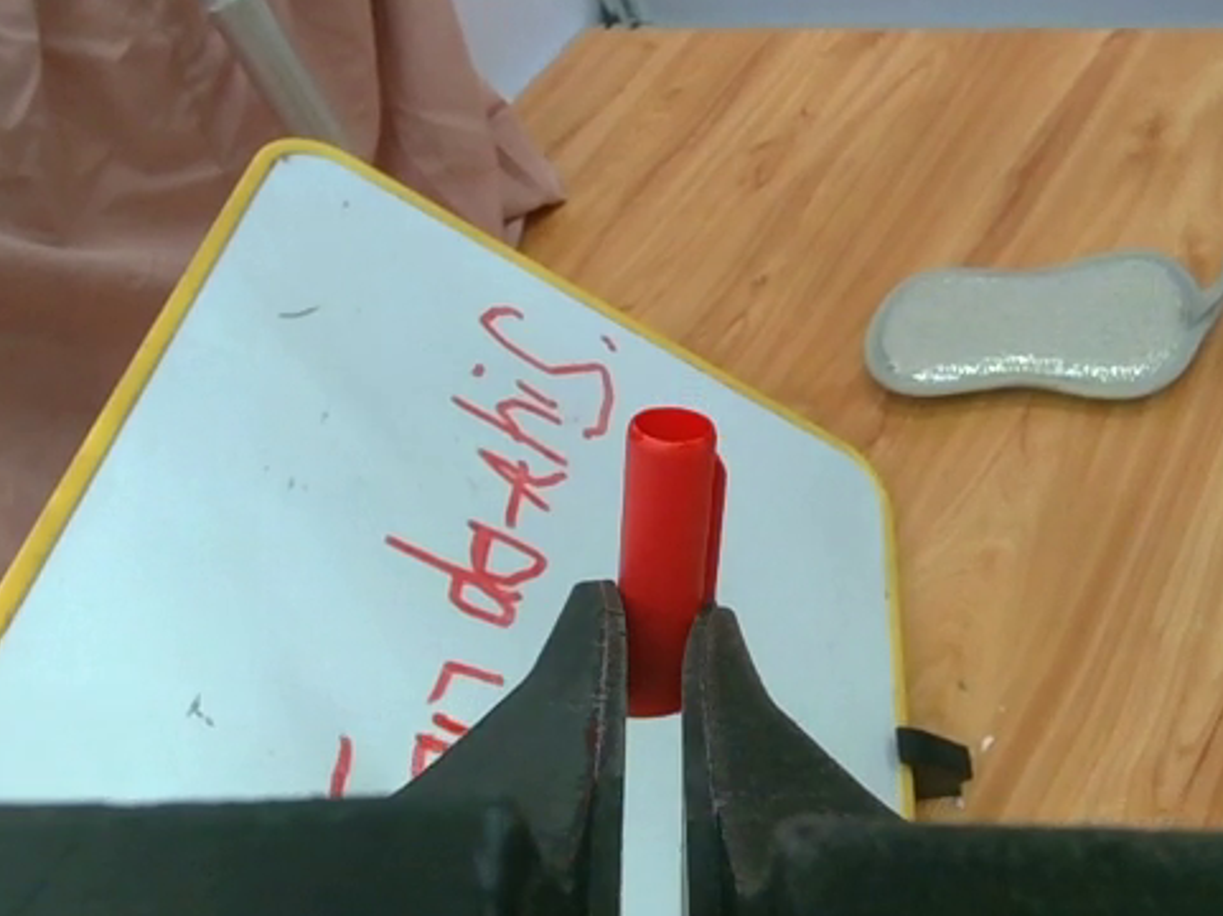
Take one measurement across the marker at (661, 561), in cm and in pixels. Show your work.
Real size ≈ 1.2 cm
Opposite edges: (619, 559), (715, 565)
Size in pixels = √((715 - 619)² + (565 - 559)²) = 96 px
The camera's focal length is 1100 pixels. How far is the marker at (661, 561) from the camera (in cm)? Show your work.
Depth = focal length × real size / size in pixels = 1100 × 1.2 / 96 = 13.8 cm
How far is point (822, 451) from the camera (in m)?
0.458
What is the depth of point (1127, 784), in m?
0.381
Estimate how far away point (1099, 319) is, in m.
0.504
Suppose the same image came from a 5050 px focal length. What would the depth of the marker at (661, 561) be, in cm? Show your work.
Depth = focal length × real size / size in pixels = 5050 × 1.2 / 96 = 63.1 cm
